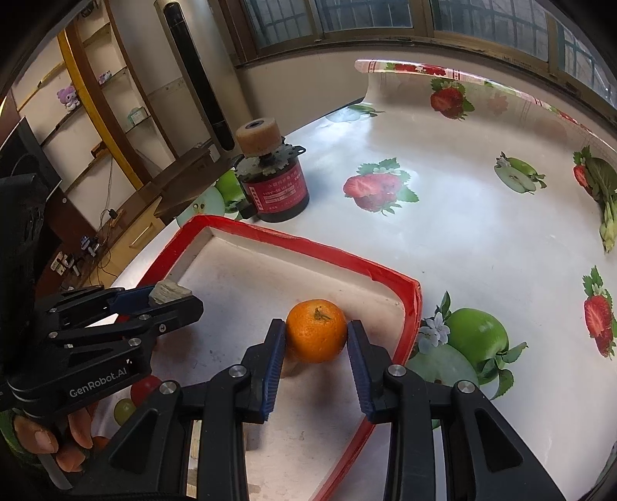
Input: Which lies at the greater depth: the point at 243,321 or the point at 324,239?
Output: point at 324,239
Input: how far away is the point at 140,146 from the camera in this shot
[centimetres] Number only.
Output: 129.9
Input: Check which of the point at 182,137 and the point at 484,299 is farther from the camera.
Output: point at 182,137
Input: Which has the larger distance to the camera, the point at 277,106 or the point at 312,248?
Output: point at 277,106
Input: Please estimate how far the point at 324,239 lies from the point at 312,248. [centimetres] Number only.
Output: 4.2
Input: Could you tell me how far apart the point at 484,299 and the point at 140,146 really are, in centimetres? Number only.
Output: 210.5
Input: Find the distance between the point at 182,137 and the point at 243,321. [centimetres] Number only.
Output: 200.7
